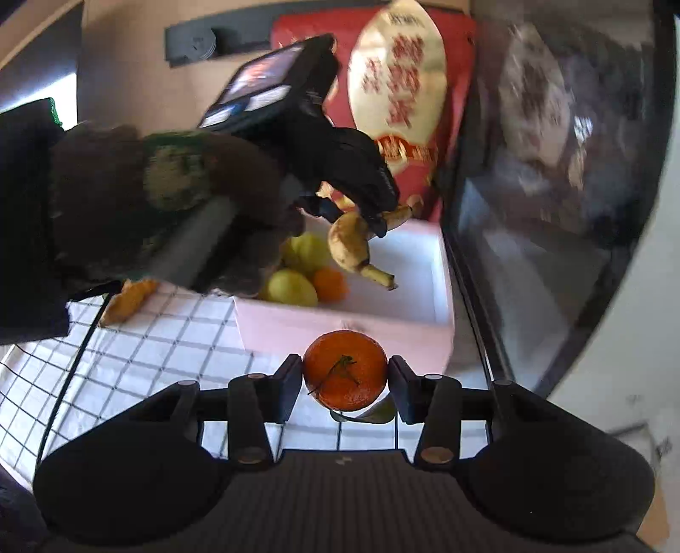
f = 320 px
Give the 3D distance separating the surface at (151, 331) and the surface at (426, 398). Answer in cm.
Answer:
Best guess: 34.2 cm.
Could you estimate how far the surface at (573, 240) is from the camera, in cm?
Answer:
It's about 16.2 cm away.
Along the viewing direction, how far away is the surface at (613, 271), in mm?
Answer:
115 mm or so.
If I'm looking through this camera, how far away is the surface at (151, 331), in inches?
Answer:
Maybe 12.7 in.
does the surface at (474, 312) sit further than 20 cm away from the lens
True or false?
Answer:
True
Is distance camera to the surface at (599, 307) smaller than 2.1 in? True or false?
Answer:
False
